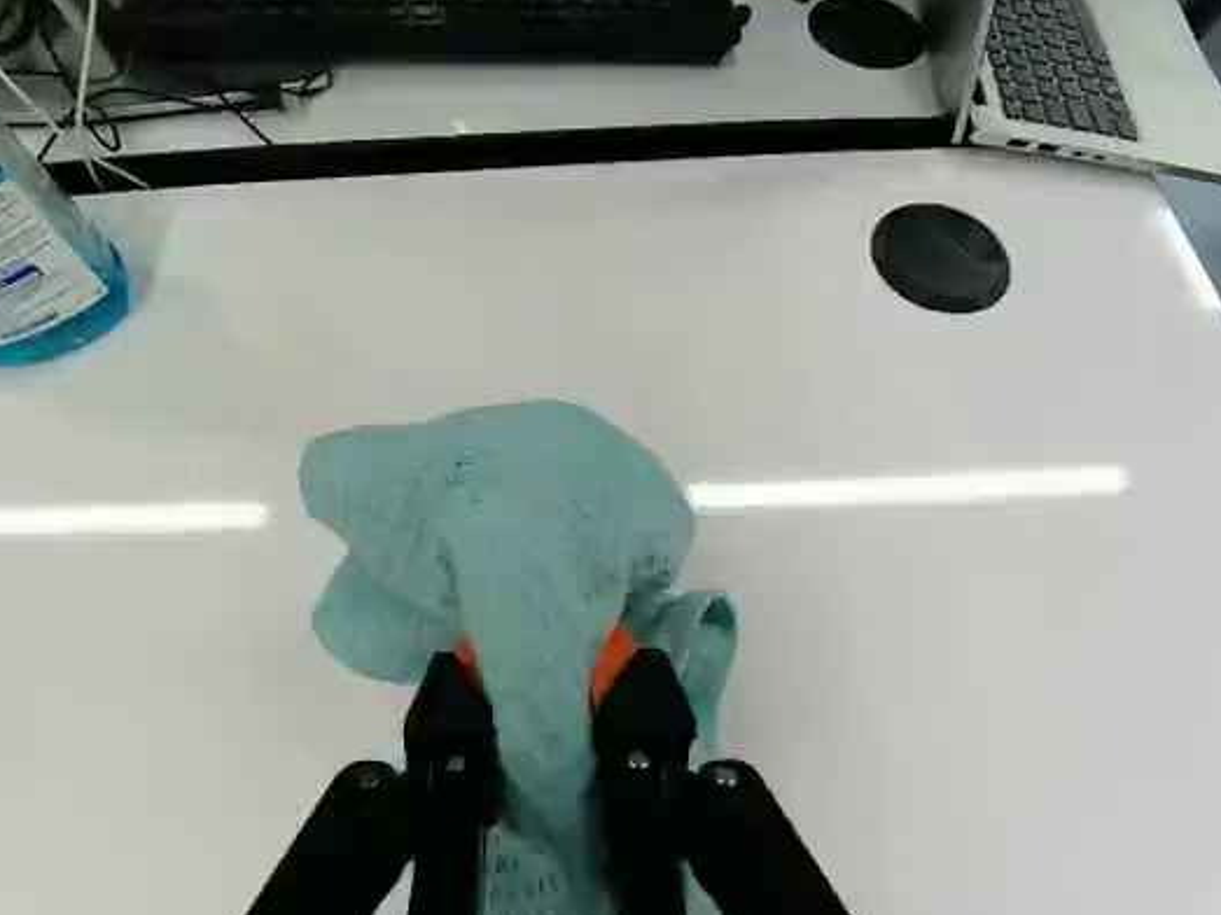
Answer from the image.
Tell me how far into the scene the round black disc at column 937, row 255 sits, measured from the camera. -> 0.356m
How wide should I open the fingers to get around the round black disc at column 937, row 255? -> 0.089m
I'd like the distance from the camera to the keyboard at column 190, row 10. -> 0.371m
